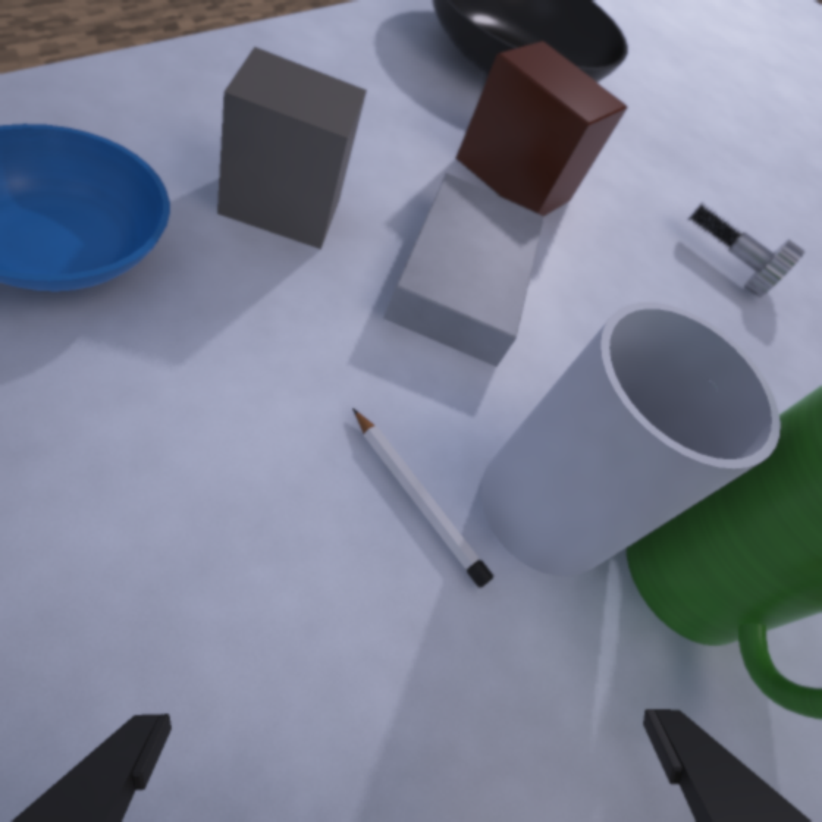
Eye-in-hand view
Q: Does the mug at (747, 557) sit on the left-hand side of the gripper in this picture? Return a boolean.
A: False
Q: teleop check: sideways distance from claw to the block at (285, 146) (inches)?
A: 2.1 in to the left.
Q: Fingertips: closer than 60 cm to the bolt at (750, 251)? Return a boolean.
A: True
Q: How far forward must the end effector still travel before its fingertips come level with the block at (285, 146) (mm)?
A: 196 mm.
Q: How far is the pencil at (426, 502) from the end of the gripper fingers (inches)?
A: 4.7 in.
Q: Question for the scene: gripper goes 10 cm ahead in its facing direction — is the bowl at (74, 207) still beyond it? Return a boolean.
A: True
